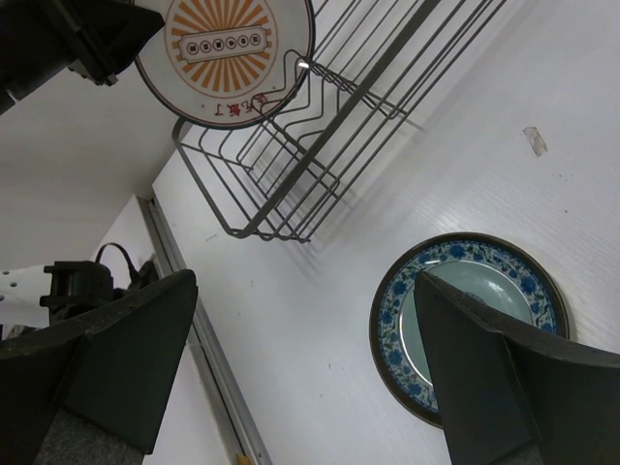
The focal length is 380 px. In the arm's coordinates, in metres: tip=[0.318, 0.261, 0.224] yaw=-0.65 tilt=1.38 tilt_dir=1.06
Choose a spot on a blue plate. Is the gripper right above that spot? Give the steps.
Blue plate: at (482, 265)
Where the gripper would land: (468, 348)
Error right in the image: about 0.024 m
Error up in the image: about 0.061 m
Image right, in the arm's axes = (cos(yaw), sin(yaw)) = (cos(-0.65), sin(-0.65)) = (0.796, -0.605)
Image up, in the arm's axes = (-sin(yaw), cos(yaw)) = (0.605, 0.796)
Move = error right * image right + error up * image up = 0.024 * (0.796, -0.605) + 0.061 * (0.605, 0.796) = (0.056, 0.034) m
New position = tip + move = (0.318, 0.261) + (0.056, 0.034) = (0.374, 0.295) m
Distance to move = sqrt(0.056^2 + 0.034^2) = 0.066 m
Lined up (within 0.02 m)? 0.066 >= 0.02, so no
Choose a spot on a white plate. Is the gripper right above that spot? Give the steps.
White plate: at (216, 63)
Where the gripper would land: (468, 348)
Error right in the image: about -0.138 m
Error up in the image: about 0.251 m
Image right, in the arm's axes = (cos(yaw), sin(yaw)) = (cos(-0.65), sin(-0.65)) = (0.796, -0.605)
Image up, in the arm's axes = (-sin(yaw), cos(yaw)) = (0.605, 0.796)
Move = error right * image right + error up * image up = -0.138 * (0.796, -0.605) + 0.251 * (0.605, 0.796) = (0.042, 0.283) m
New position = tip + move = (0.318, 0.261) + (0.042, 0.283) = (0.360, 0.544) m
Distance to move = sqrt(0.042^2 + 0.283^2) = 0.286 m
Lined up (within 0.02 m)? 0.286 >= 0.02, so no
